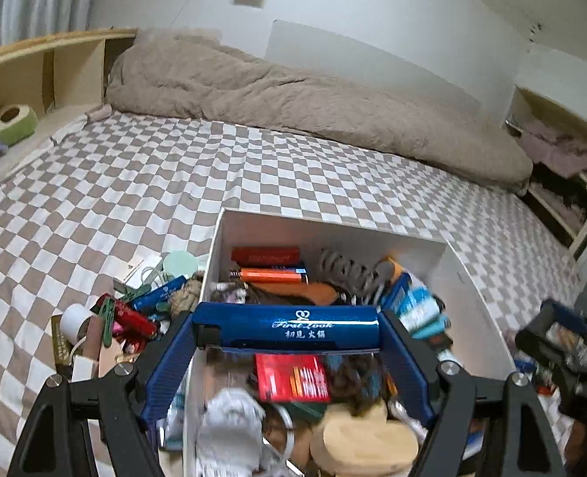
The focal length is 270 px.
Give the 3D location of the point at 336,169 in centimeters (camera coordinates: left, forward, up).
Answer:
(-11.3, 69.0, 18.3)

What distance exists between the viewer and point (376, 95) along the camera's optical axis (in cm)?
91.2

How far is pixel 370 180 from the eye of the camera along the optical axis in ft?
2.31

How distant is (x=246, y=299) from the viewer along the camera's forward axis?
242mm

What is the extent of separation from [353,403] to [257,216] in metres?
0.21

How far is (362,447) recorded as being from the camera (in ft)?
0.48

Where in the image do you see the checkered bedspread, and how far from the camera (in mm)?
(111, 187), 419 mm

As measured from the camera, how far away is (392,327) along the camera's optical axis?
92mm

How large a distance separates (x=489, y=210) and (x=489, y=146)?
383 mm

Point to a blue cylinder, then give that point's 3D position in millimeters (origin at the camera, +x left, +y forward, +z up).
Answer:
(286,327), at (2, 100, -34)

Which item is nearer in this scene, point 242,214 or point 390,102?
point 242,214

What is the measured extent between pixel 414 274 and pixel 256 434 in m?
0.31

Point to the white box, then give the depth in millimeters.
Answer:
[330,228], 303 millimeters

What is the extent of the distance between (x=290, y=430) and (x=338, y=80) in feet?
3.60

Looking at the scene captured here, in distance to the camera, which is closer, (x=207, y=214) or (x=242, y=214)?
(x=242, y=214)

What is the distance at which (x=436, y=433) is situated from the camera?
0.141 ft

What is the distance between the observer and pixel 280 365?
19.7 cm

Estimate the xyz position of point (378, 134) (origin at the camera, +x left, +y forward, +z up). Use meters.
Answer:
(-0.303, 0.868, 0.369)

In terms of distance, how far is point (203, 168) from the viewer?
548mm

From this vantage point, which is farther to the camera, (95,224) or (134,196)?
(134,196)
